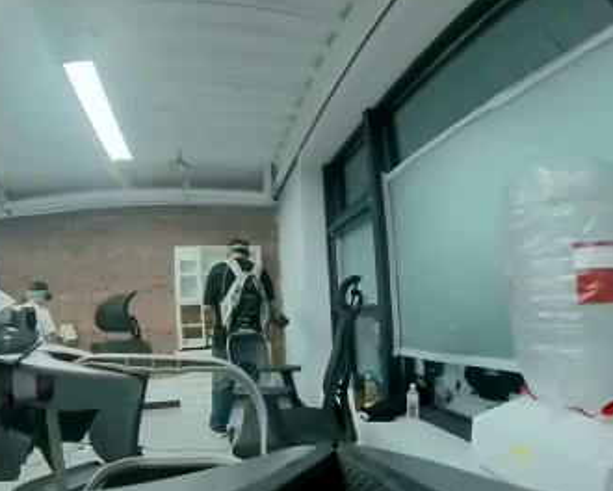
Work out how far the spot at pixel x=316, y=177 is from the spot at pixel x=158, y=110. I need it in m. Round it.
approx. 1.6 m
How far away from the viewer does the spot at pixel x=470, y=220 sit? I need it in m. Round it.
approx. 1.3 m
Tell me how far into the scene the spot at pixel x=316, y=177 sits, measured from the camera. I need it in m. Round it.
approx. 3.0 m
Report the depth value at the spot at pixel x=294, y=417. I need it in m. Round it.
approx. 1.3 m
Out of the spot at pixel x=108, y=183 and the spot at pixel x=158, y=110, which one is the farther away?
the spot at pixel x=108, y=183
Order the spot at pixel x=205, y=309 and the spot at pixel x=329, y=398 by distance to the camera: which is closest?
the spot at pixel x=329, y=398
Find the real distance, not the image one, between the spot at pixel x=108, y=183 and the spot at pixel x=470, y=220. I need it in m. Round it.
approx. 3.8 m
